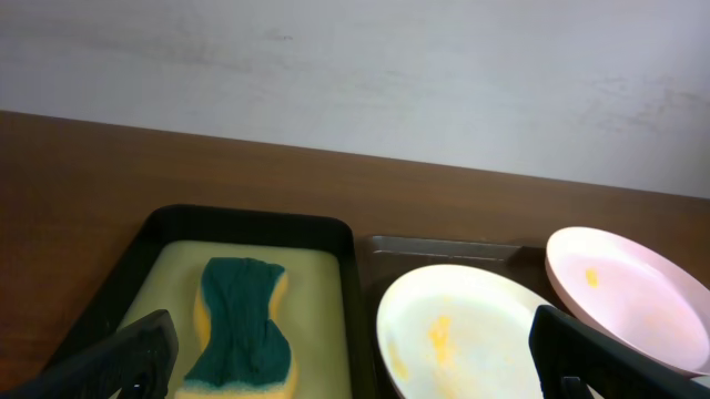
the sponge at (245, 366) target offset from the fingertips (cm; positive means right and up and forward) ... [-7, -12, +9]
required lateral move for the small tray at (393, 255) ... right
depth at the small tray at (393, 255) (cm) ... 40
